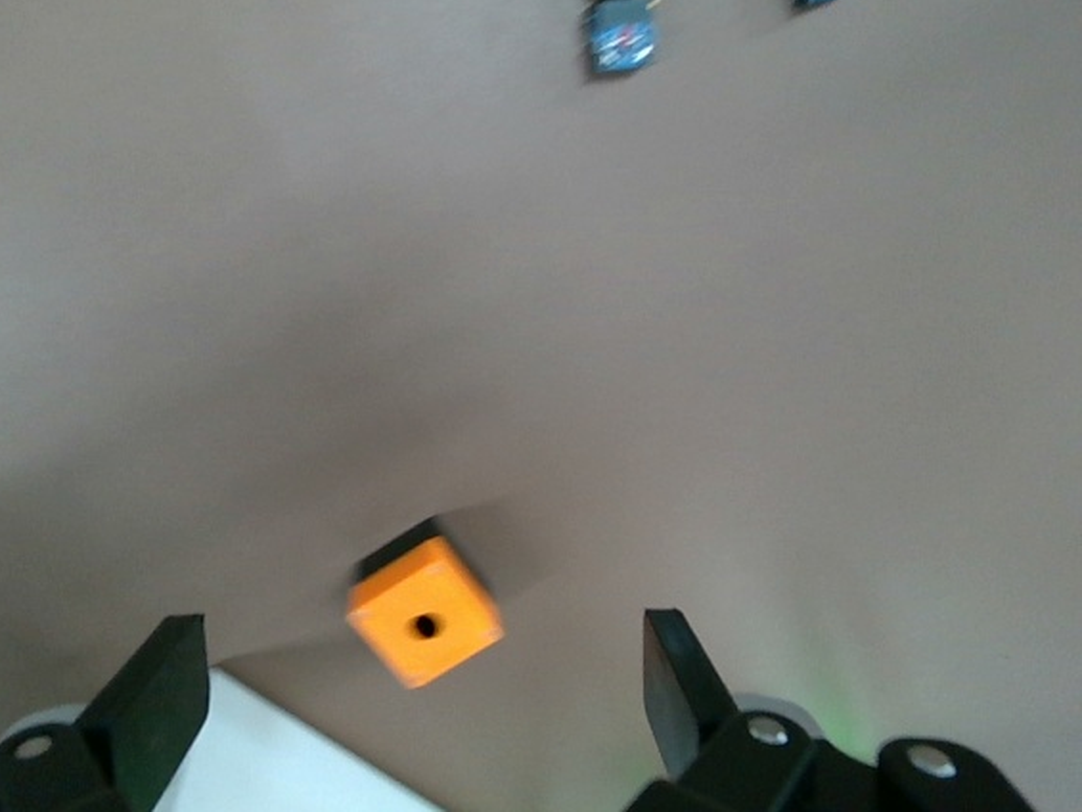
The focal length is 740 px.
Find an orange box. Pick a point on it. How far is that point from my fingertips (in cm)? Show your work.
Where the fingertips would meet: pixel (424, 625), depth ≈ 16.4 cm
Orange box: pixel (424, 611), depth ≈ 50.0 cm
Ahead = object depth − fingertip depth = 50.0 − 16.4 = 33.6 cm
Right of the fingertips ≈ -2.3 cm
Down from the fingertips ≈ 11.4 cm
Total distance = √(ahead² + right² + down²) = √(33.6² + (-2.3)² + 11.4²) = 35.6 cm
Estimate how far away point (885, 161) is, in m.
0.501
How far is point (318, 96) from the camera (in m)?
0.456
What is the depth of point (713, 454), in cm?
55.6
